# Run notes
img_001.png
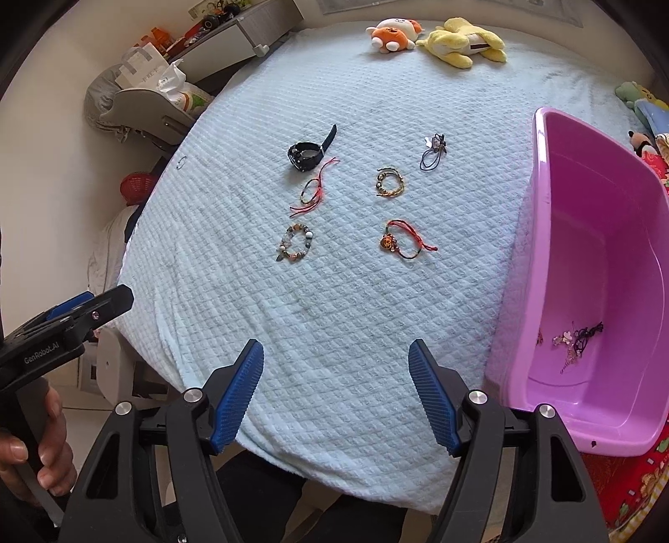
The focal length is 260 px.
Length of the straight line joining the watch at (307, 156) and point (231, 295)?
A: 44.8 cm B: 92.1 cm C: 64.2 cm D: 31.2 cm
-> D
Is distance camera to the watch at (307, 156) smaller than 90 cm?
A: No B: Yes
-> B
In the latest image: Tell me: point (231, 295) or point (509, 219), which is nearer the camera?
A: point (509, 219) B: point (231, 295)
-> A
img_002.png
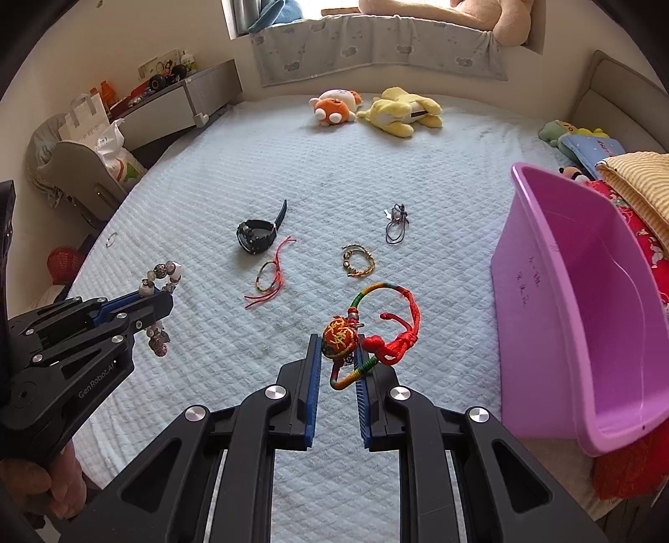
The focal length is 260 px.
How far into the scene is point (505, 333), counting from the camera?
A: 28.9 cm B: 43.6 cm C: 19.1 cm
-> A
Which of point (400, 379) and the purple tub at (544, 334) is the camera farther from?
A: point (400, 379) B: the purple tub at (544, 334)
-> A
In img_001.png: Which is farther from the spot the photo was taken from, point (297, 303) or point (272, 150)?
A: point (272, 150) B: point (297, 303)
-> A
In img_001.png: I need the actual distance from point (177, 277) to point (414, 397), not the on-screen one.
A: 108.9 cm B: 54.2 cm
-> B
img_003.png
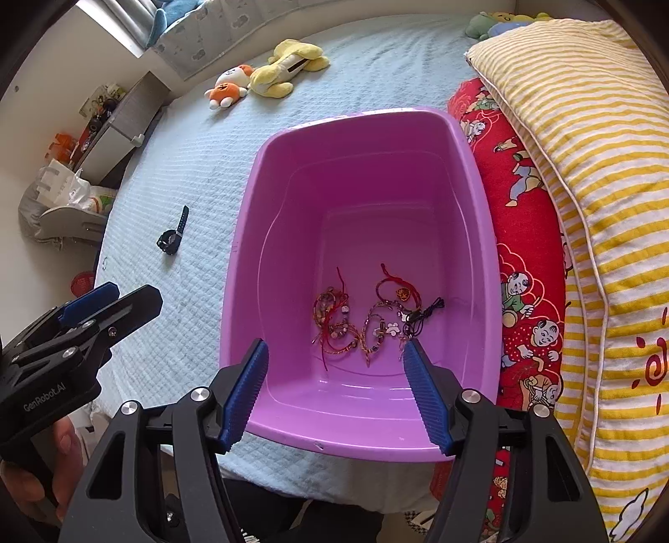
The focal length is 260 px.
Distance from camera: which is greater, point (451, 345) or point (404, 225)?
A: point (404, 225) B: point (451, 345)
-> A
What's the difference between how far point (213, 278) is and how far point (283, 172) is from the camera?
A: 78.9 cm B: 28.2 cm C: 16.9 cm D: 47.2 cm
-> C
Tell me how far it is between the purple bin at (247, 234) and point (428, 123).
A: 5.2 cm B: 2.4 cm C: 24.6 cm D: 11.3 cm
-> C
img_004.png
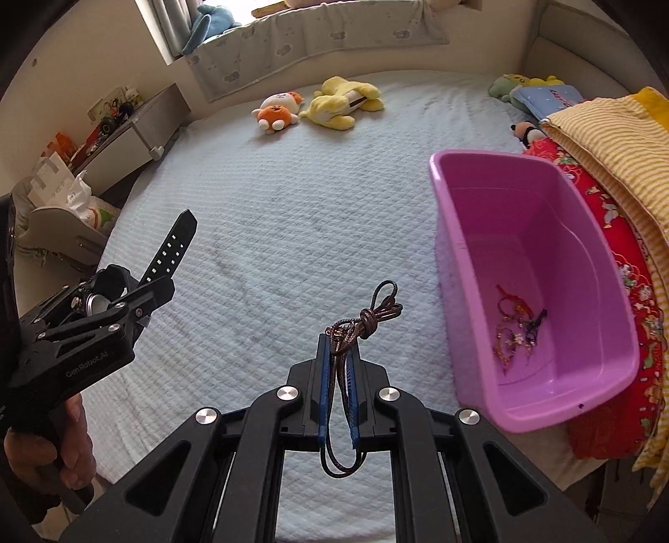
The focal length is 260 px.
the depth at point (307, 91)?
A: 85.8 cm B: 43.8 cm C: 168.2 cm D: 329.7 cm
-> A
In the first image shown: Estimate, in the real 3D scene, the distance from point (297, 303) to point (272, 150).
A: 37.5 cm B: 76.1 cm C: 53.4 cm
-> A
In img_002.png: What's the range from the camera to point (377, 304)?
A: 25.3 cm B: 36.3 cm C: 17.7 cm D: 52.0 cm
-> B
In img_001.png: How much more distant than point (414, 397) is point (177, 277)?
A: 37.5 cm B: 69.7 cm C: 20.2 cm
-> C
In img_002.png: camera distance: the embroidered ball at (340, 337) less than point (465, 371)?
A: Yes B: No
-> A
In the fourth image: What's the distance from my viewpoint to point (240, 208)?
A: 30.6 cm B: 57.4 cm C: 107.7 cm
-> B
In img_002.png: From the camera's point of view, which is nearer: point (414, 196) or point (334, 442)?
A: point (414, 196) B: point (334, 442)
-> B
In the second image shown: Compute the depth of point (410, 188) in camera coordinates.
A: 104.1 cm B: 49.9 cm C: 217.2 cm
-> B
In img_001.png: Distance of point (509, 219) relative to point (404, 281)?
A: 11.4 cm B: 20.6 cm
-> B
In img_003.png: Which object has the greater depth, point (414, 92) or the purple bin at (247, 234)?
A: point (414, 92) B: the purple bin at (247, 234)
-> A
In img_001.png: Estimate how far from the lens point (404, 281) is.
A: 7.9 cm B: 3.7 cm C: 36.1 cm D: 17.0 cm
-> C
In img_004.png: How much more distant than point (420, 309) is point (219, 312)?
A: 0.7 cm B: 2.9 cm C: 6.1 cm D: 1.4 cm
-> C
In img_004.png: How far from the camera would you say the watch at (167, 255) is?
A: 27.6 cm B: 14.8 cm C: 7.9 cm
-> B
